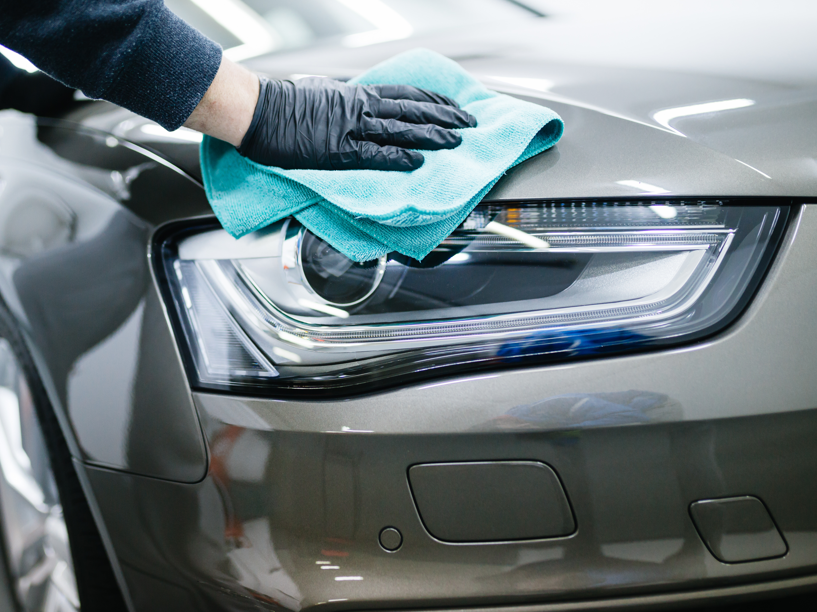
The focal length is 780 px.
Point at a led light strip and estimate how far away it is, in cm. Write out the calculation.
Location: (449, 329)
Edges: (237, 317), (694, 301)
Apparent size = √((694 − 237)² + (317 − 301)²) = 457 px
Physical size ≈ 36.5 cm
Depth = focal length × physical size / apparent size = 780 × 36.5 / 457 = 62.3 cm
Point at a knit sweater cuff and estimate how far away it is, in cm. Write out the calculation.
Location: (165, 70)
Edges: (132, 111), (197, 30)
Apparent size = √((197 − 132)² + (111 − 30)²) = 104 px
Physical size ≈ 8.8 cm
Depth = focal length × physical size / apparent size = 780 × 8.8 / 104 = 66.0 cm
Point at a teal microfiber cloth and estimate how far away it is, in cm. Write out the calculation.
Location: (386, 193)
Edges: (218, 217), (561, 121)
Apparent size = √((561 − 218)² + (217 − 121)²) = 356 px
Physical size ≈ 29.3 cm
Depth = focal length × physical size / apparent size = 780 × 29.3 / 356 = 64.2 cm
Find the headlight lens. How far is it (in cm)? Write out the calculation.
Location: (460, 291)
Edges: (180, 321), (766, 261)
Apparent size = √((766 − 180)² + (321 − 261)²) = 589 px
Physical size ≈ 46.9 cm
Depth = focal length × physical size / apparent size = 780 × 46.9 / 589 = 62.1 cm
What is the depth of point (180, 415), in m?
0.662
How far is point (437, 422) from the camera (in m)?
0.598
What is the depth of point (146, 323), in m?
0.687
